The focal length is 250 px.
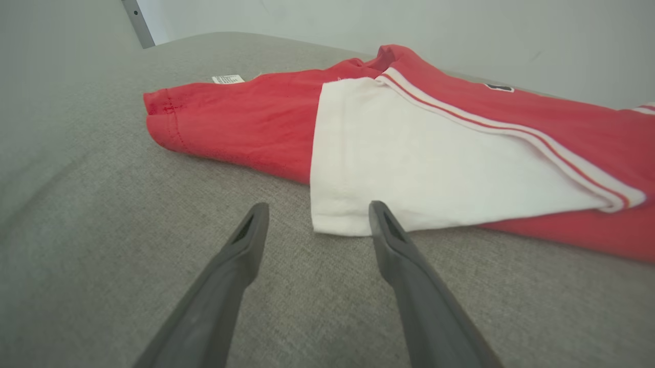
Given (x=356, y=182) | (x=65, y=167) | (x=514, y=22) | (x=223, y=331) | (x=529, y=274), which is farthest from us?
(x=514, y=22)

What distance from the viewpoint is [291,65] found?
0.265 m

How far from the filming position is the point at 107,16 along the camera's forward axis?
733mm

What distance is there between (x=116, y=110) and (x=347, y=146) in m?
0.223

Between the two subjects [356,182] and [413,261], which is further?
[356,182]

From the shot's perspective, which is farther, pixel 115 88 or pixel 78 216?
pixel 115 88

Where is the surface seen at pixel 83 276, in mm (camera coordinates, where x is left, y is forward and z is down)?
(123, 119, 37)

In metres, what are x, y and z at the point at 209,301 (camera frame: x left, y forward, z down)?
(0.032, 0.066, 0.026)

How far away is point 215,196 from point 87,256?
72mm

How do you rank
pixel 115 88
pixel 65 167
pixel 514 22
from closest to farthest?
1. pixel 65 167
2. pixel 115 88
3. pixel 514 22

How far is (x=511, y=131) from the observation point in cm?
14.5

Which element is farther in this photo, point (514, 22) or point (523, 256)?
point (514, 22)

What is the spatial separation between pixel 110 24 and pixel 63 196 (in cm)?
96.9

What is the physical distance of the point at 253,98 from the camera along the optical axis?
0.648 feet

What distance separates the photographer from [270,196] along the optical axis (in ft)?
0.451

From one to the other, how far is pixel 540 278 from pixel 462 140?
0.086m

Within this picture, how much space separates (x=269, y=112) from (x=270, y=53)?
0.173 meters

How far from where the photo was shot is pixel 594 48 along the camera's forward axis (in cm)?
31.8

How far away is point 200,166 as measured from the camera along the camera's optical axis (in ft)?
0.515

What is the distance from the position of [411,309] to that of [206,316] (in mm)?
54

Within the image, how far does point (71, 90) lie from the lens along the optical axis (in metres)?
0.271

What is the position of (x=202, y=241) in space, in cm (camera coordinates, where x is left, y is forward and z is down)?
(6.2, 12.3, 1.9)

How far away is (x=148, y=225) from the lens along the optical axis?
132mm
